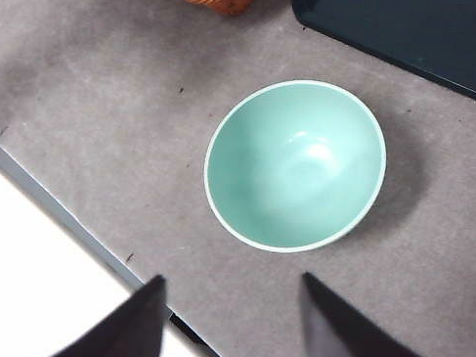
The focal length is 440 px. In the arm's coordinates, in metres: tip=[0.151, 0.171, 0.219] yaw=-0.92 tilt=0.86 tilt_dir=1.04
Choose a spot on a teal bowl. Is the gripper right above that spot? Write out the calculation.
Teal bowl: pixel (297, 167)
Going straight down, the gripper lands at: (348, 338)
Gap right in the image ≈ -0.025 m
Gap up in the image ≈ 0.124 m
Image right, in the arm's axes = (cos(yaw), sin(yaw)) = (cos(-0.92), sin(-0.92)) = (0.606, -0.796)
Image up, in the arm's axes = (-sin(yaw), cos(yaw)) = (0.796, 0.606)
Move = gap right · image right + gap up · image up = -0.025 · (0.606, -0.796) + 0.124 · (0.796, 0.606) = (0.084, 0.095) m
Goal = tip + move = (0.151, 0.171) + (0.084, 0.095) = (0.235, 0.266) m
Length of the move = √(0.084² + 0.095²) = 0.127 m
Lined up (within 0.02 m)? 0.127 ≥ 0.02, so no
